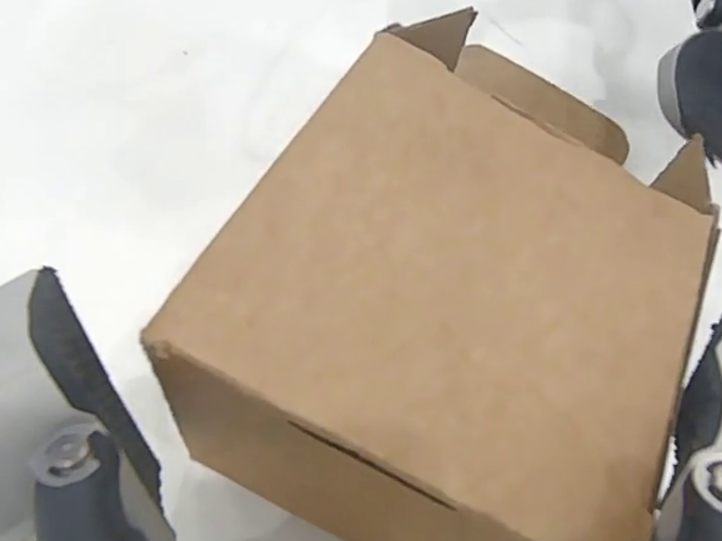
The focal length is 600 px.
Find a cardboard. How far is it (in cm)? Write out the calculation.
Pixel: (431, 341)
Edge pixels: (255, 189), (668, 429)
Span in pixels = √((668 - 255)² + (429 - 189)²) = 478 px
Real span ≈ 8.2 cm
Distance = focal length × real span / span in pixels = 600 × 8.2 / 478 = 10.3 cm
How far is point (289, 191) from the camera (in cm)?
10.7
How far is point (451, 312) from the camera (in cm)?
10.0
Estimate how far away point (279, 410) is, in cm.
8.9
